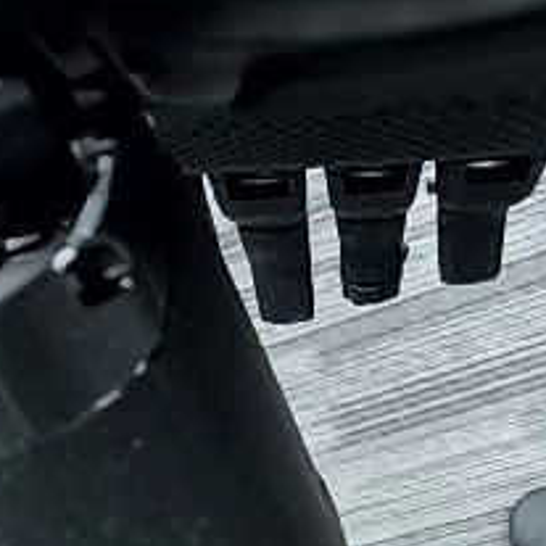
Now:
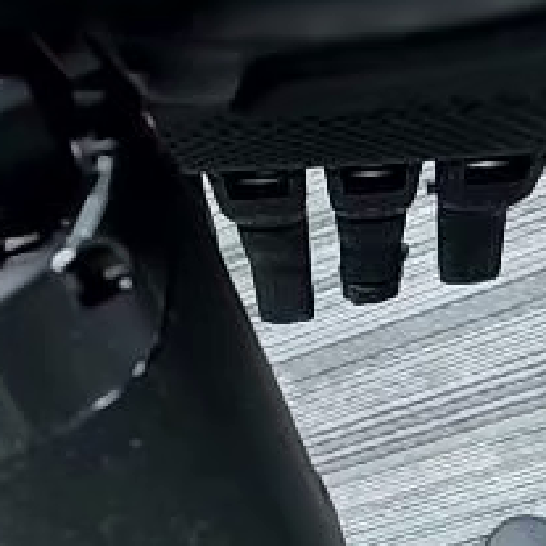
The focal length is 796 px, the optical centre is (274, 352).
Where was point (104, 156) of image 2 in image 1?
on the gripper
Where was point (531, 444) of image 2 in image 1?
out of view
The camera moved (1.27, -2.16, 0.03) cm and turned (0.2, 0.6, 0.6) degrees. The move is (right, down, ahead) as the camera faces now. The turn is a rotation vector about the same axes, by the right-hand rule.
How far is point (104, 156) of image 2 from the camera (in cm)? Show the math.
Same point in image 1: it moves with the camera, so can't triangulate
Depth by eye ≈ 5.5 cm
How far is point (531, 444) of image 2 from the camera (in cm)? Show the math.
Same point in image 1: out of view, so can't triangulate
Depth by eye ≈ 60.0 cm
